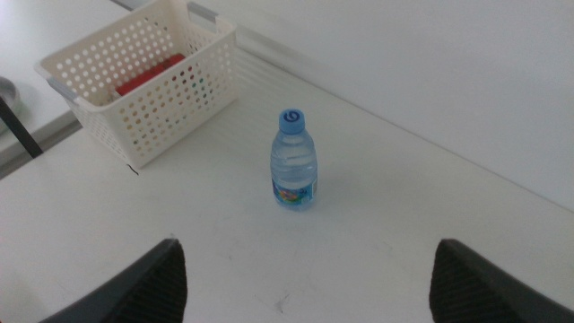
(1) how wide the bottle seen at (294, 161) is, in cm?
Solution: 6.0 centimeters
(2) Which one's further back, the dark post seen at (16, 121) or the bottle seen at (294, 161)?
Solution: the dark post
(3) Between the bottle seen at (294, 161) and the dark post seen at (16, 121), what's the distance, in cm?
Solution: 42.8 centimeters
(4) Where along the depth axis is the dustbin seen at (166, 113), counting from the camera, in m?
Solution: 0.617 meters
